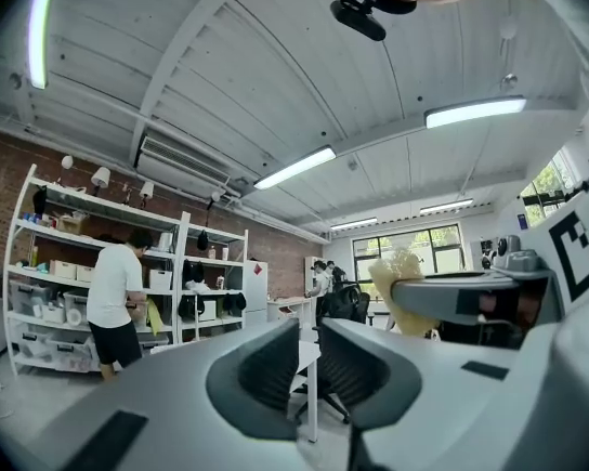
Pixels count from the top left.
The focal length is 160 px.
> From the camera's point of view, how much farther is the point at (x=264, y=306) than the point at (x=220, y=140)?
approx. 2.7 ft
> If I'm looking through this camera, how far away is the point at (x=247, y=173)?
approx. 7.7 ft
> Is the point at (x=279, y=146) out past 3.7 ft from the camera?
yes
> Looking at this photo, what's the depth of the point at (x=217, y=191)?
approx. 7.9 ft
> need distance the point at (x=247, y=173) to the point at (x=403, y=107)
approx. 7.1 ft
